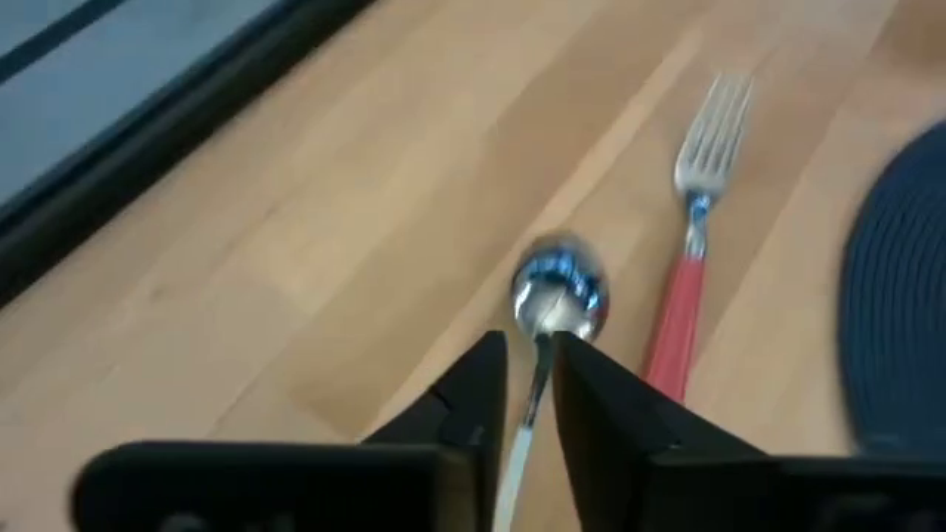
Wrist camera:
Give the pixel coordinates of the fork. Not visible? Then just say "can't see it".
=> <692, 253>
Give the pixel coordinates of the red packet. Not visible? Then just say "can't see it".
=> can't see it
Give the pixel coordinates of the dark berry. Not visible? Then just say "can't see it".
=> can't see it
